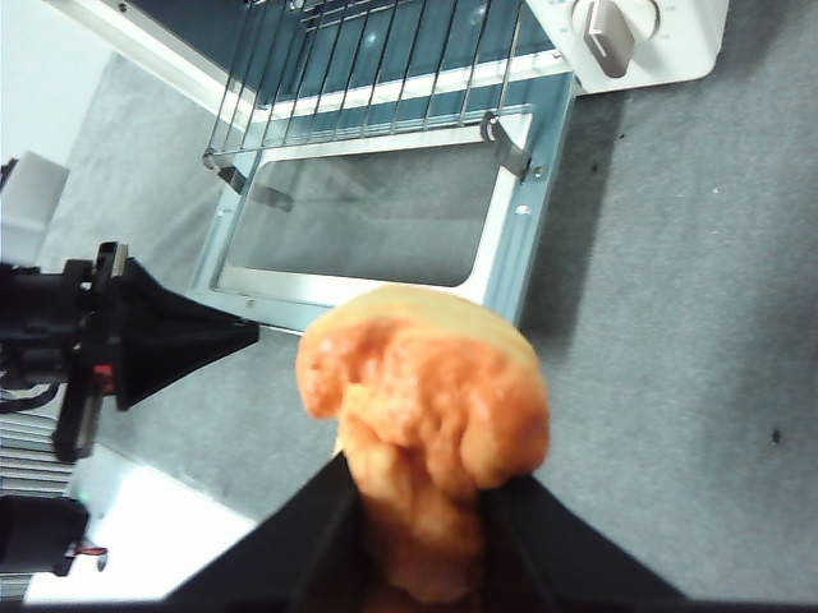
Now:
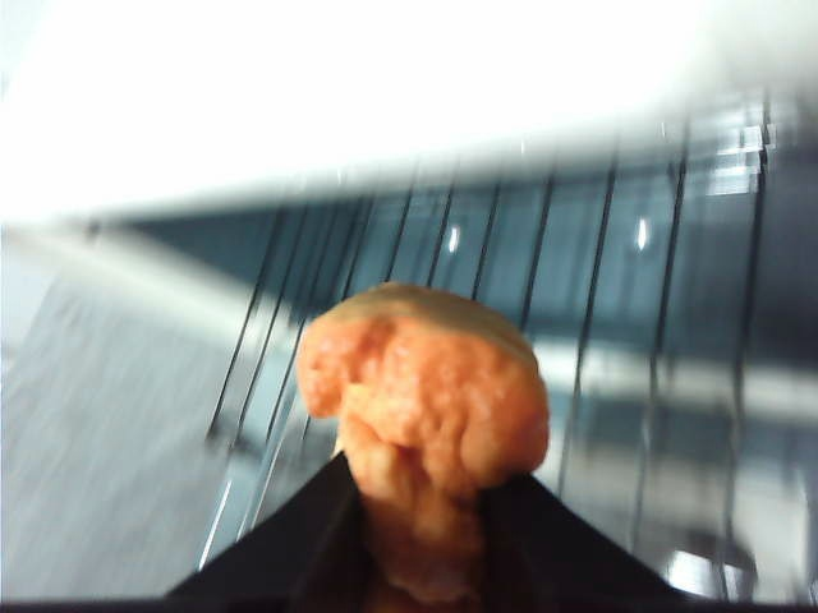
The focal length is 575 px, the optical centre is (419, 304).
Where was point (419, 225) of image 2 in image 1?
[348, 39]
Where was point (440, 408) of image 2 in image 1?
moved
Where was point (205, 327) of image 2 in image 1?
[195, 104]
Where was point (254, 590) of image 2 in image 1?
on the gripper
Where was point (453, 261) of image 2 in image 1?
[367, 53]
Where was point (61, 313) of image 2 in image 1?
[78, 162]
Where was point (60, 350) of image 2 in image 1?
[80, 189]
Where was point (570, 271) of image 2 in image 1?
[435, 44]
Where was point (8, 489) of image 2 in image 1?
hidden
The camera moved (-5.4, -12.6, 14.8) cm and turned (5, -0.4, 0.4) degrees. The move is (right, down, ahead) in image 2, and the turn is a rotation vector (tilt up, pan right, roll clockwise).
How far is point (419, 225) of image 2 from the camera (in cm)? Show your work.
In image 1: (348, 39)
Lens distortion: small
Corrected for the turn = (348, 39) rotated by (-5, 0.4, -0.4) degrees = (353, 98)
Parallax in y = 98 − 225 = -127 px
Pixels from centre = 98 − 304 = -206 px
Depth = (focal length × move down − pixels from centre × move ahead) ÷ parallax = (575 × (-12.6) − (-206) × 14.8) ÷ (-127) = (-7245 − (-3048.8)) ÷ (-127) = -4196.2 ÷ (-127) = 33.0 cm
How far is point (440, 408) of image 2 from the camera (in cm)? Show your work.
In image 1: it moved, so can't triangulate
Depth by eye ≈ 8.8 cm
